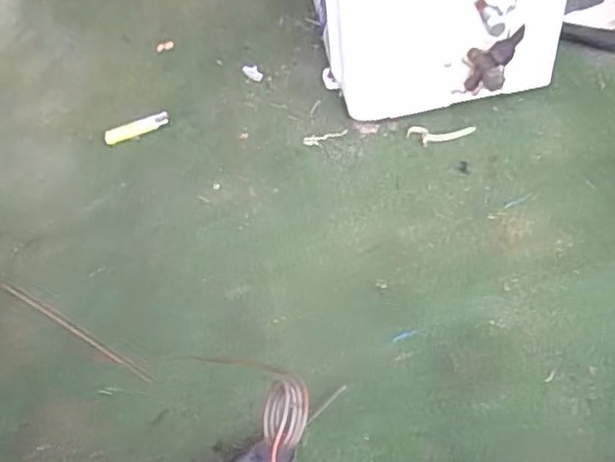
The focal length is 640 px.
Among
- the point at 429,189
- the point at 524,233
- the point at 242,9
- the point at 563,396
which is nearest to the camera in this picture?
the point at 563,396

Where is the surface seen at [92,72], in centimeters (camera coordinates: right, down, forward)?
(-31.8, -23.4, 103.5)

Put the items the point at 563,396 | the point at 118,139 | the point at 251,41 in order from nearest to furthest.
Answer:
the point at 563,396 < the point at 118,139 < the point at 251,41

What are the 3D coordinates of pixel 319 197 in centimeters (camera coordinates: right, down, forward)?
(1.6, -3.8, 75.9)

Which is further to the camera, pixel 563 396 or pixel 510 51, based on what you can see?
pixel 510 51

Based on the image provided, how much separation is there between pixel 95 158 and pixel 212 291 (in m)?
0.299

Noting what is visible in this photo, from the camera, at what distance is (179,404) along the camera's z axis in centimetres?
61.5

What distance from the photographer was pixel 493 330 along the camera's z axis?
1.973 ft

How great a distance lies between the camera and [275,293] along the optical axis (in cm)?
67.1

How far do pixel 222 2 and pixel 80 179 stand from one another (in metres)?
0.448

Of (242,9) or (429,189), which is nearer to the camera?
(429,189)

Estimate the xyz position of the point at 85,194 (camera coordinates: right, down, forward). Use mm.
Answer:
(-265, -41, 818)

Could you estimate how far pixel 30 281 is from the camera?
2.428 feet

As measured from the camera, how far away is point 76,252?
75.3 centimetres

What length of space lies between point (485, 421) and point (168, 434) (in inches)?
11.49

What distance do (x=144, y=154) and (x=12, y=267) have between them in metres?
0.210

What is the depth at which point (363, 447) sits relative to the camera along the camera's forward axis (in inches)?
21.87

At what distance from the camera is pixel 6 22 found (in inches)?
45.77

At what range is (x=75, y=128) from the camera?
0.937 m

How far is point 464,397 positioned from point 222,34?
0.703m

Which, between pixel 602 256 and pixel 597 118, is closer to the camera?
pixel 602 256

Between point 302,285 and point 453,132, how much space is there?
0.315m

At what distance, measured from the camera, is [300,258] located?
69.6 centimetres
